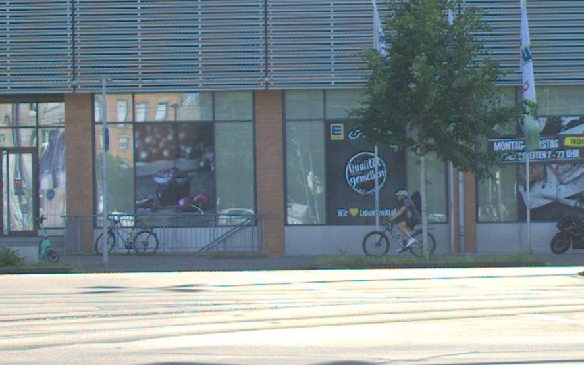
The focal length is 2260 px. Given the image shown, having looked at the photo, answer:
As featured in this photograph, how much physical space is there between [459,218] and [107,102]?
10.4 meters

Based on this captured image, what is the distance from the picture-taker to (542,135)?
6280 centimetres

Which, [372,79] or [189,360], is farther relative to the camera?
[372,79]

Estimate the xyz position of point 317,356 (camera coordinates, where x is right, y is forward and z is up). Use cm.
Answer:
(22, 1943, -149)

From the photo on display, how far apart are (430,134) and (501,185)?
345 inches

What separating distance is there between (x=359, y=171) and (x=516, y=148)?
349 inches

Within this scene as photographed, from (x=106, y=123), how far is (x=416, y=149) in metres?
8.73

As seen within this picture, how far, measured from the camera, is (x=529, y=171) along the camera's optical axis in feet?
207

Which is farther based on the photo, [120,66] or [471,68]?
[120,66]

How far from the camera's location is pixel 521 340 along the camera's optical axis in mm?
21262

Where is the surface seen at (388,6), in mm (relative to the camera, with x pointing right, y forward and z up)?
(2665, 62467, 4833)

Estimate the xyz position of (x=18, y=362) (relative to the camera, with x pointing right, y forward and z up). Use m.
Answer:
(-2.30, 19.05, -1.50)

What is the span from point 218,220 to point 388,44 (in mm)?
6860

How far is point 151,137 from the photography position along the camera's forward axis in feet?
209

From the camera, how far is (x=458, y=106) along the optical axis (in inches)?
2162

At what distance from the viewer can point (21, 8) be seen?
6332cm

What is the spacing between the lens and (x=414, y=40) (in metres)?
53.7

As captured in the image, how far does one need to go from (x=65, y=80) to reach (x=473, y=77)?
14.3 m

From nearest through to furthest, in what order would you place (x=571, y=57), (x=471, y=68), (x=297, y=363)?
1. (x=297, y=363)
2. (x=471, y=68)
3. (x=571, y=57)

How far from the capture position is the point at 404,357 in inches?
762

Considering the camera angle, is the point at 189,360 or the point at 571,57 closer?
the point at 189,360

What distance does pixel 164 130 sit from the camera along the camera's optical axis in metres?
63.5

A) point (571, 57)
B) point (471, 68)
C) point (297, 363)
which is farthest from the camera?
point (571, 57)
